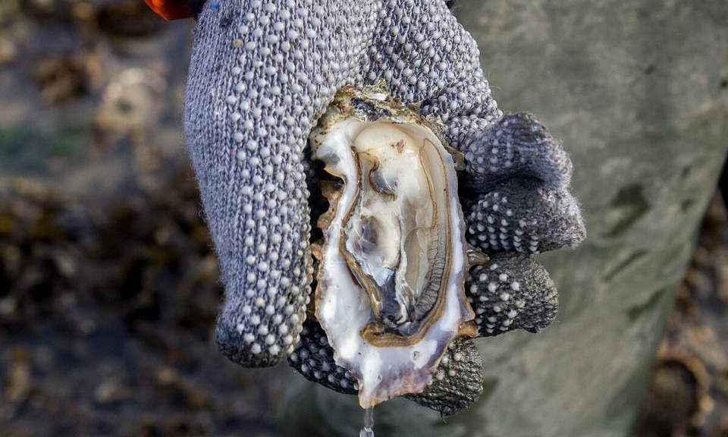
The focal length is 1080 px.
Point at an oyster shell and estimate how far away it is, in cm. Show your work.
Location: (389, 243)
Opposite edges: (375, 86), (400, 394)
Apparent span = √((400 − 375)² + (394 − 86)²) = 309 px
Actual span ≈ 10.2 cm
Depth = focal length × actual span ÷ apparent span = 1080 × 10.2 ÷ 309 = 35.7 cm
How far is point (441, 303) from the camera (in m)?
0.354
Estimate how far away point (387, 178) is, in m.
0.369
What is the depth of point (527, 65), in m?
0.447
